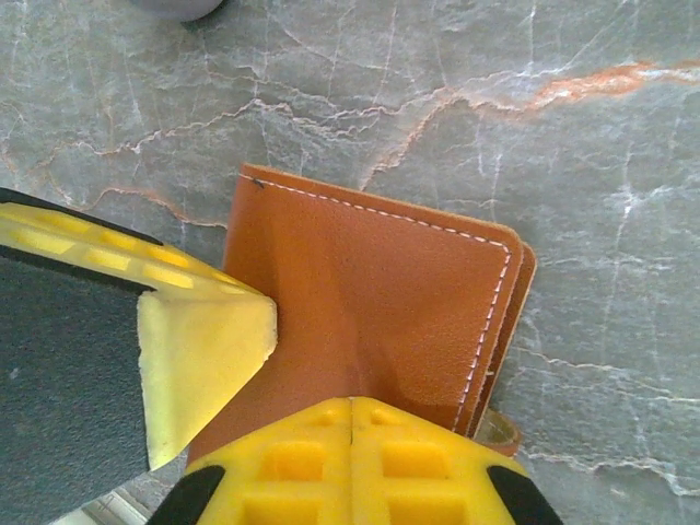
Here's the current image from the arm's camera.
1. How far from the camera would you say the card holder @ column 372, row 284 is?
97 mm
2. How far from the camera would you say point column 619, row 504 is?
96 mm
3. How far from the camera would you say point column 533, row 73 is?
94 mm
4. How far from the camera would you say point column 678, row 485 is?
91 mm
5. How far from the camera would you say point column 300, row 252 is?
104 mm
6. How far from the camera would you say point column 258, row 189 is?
108 mm
